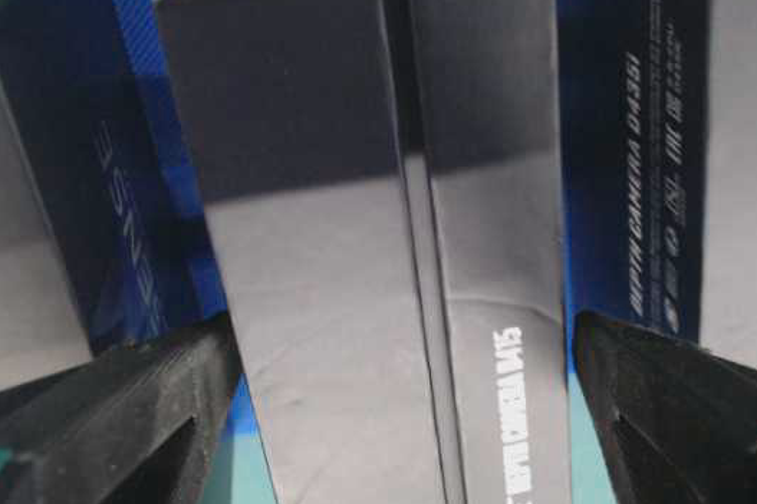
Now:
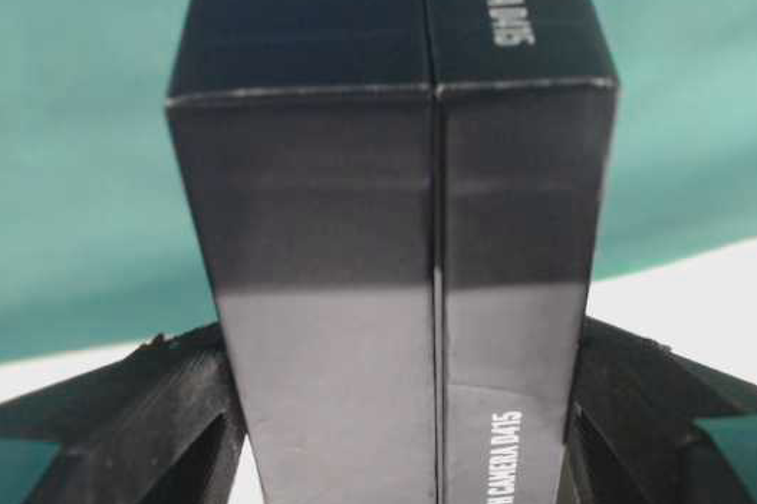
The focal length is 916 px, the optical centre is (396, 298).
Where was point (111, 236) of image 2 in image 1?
out of view
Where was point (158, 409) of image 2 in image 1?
on the gripper
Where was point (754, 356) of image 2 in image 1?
out of view
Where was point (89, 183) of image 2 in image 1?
out of view
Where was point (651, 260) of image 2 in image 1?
out of view
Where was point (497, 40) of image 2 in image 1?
out of view
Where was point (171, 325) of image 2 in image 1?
out of view
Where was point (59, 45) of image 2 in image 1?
out of view
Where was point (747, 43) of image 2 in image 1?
out of view
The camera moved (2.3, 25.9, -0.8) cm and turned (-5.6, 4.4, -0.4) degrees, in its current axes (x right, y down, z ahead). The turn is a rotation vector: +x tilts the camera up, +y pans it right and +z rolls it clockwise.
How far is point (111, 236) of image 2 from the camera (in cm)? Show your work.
Same point in image 1: out of view, so can't triangulate
Estimated depth ≈ 44.7 cm
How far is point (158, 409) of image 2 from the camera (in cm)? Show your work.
Same point in image 1: it moves with the camera, so can't triangulate
Estimated depth ≈ 11.8 cm
